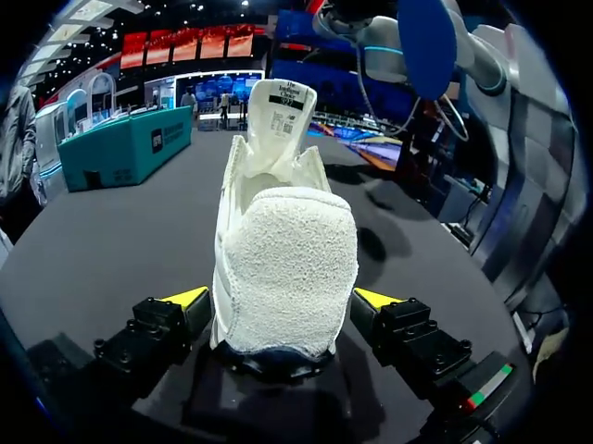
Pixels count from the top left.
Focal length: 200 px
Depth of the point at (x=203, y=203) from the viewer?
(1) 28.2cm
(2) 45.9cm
1
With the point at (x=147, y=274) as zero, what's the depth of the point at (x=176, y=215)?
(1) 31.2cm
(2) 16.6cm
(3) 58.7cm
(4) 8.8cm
4
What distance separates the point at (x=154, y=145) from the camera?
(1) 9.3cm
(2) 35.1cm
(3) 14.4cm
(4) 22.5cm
2
